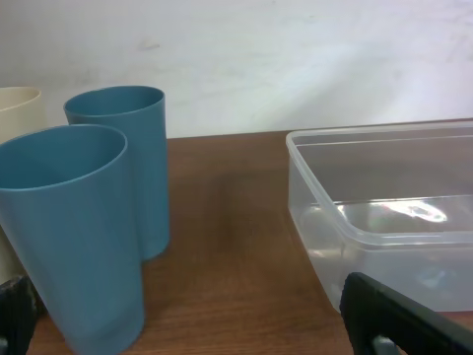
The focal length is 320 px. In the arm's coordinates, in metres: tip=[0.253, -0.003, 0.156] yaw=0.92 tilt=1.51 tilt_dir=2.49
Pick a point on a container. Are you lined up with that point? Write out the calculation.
Container: pixel (398, 202)
Going straight down, the gripper lands: below the picture
Gap right in the picture ≈ 0.256 m
Gap up in the picture ≈ 0.269 m
Picture right, in the arm's axes = (cos(yaw), sin(yaw)) = (cos(0.92), sin(0.92)) = (0.606, 0.796)
Picture up, in the arm's axes = (-sin(yaw), cos(yaw)) = (-0.796, 0.606)
Move = gap right × picture right + gap up × picture up = 0.256 × (0.606, 0.796) + 0.269 × (-0.796, 0.606) = (-0.059, 0.367) m
Target = tip + move = (0.253, -0.003) + (-0.059, 0.367) = (0.194, 0.364) m
Distance to move = √((-0.059)² + 0.367²) = 0.372 m
Lined up (within 0.02 m)? 0.372 ≥ 0.02, so no
